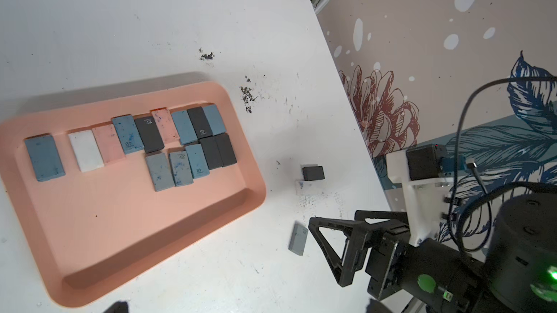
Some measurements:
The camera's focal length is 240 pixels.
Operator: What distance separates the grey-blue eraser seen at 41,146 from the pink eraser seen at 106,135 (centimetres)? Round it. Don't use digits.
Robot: Six centimetres
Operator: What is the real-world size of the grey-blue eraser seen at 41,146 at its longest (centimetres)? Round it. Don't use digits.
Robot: Five centimetres
